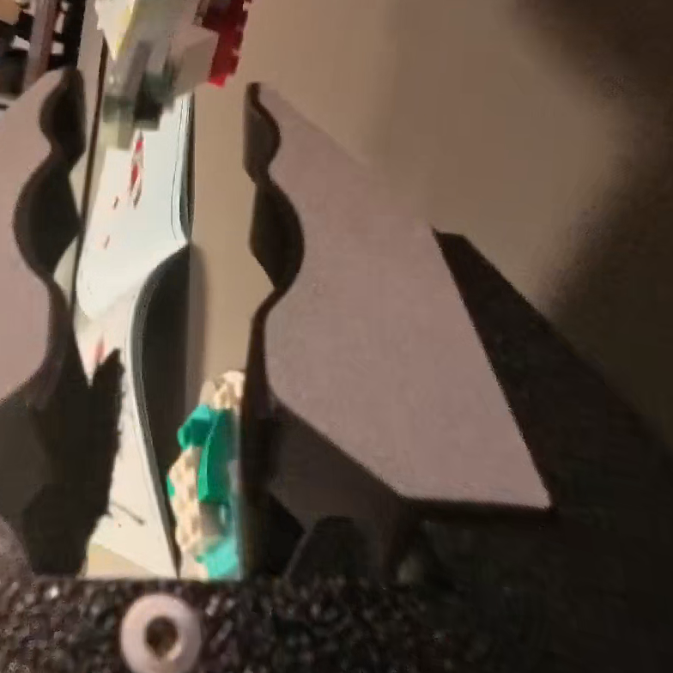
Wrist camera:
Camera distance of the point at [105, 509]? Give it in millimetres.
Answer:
311
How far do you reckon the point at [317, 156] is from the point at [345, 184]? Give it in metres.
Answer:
0.008
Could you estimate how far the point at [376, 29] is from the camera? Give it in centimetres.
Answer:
16.8
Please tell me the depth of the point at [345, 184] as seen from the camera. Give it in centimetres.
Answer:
10.4
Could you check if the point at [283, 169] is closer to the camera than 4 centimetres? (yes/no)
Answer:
No
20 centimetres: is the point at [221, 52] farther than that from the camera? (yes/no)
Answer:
No
